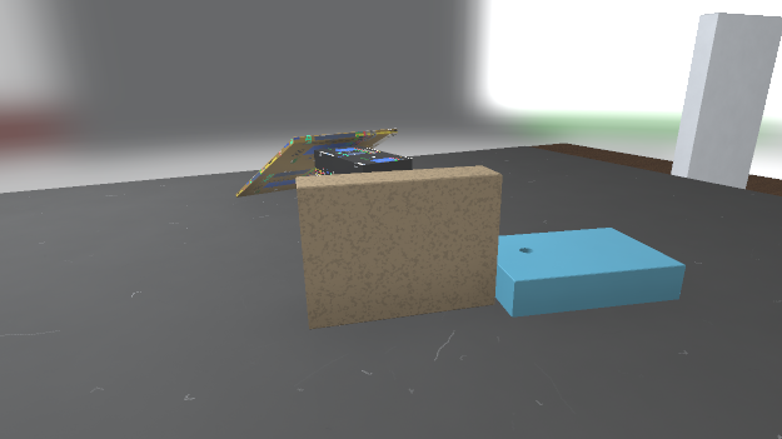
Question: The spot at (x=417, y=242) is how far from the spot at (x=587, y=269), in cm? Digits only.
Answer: 11

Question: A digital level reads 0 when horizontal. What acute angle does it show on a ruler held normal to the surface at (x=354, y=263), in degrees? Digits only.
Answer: 0

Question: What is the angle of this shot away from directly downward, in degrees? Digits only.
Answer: 72

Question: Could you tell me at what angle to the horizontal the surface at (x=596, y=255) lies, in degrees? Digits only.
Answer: 0

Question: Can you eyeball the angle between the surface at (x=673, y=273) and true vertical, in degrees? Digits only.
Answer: 1

